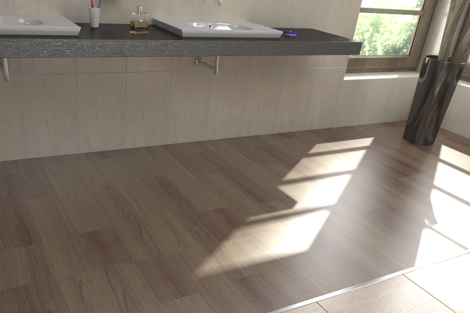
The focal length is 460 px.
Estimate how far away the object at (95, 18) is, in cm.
245.4
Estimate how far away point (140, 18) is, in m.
2.415
